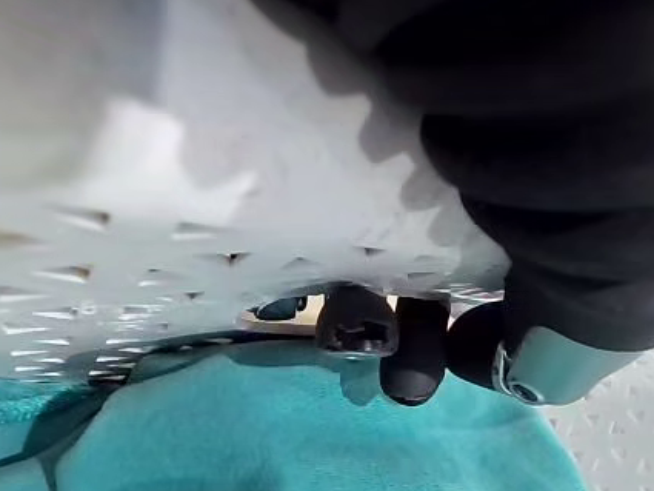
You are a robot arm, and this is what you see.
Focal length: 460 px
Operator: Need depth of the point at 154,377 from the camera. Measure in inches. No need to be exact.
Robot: 5 in
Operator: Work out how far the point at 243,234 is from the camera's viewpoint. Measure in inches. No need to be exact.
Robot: 3 in
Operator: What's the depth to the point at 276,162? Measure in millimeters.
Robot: 64 mm
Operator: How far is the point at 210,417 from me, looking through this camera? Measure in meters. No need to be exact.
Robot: 0.11 m
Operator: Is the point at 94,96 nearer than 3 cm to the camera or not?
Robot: nope
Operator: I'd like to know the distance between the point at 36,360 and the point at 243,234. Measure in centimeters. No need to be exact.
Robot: 7 cm
